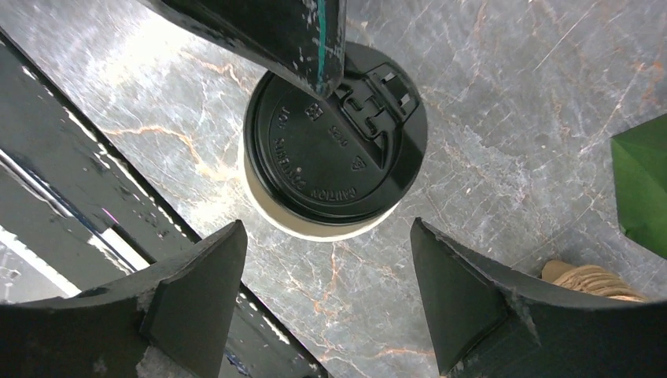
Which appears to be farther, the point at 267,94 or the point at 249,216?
the point at 249,216

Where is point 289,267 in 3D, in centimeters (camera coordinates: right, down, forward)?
(-4.0, 7.4, 32.5)

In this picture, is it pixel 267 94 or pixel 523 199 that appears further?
pixel 523 199

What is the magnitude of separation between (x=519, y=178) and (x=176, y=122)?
0.30 metres

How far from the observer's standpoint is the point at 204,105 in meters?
0.26

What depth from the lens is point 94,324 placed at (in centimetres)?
5.5

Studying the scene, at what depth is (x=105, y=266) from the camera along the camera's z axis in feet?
0.99

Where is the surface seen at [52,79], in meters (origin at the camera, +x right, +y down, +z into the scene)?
(-0.203, -0.081, 0.245)

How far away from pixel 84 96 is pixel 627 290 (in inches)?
17.75

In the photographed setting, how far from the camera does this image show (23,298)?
0.31m

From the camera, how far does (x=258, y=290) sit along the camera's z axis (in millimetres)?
332

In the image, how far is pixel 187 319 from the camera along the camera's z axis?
0.09m

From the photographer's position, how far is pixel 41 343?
4.9cm

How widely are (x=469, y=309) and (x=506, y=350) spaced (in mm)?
18

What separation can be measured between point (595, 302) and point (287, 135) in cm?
12.1

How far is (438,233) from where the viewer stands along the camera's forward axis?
0.403 ft

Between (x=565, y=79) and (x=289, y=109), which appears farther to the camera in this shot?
(x=565, y=79)
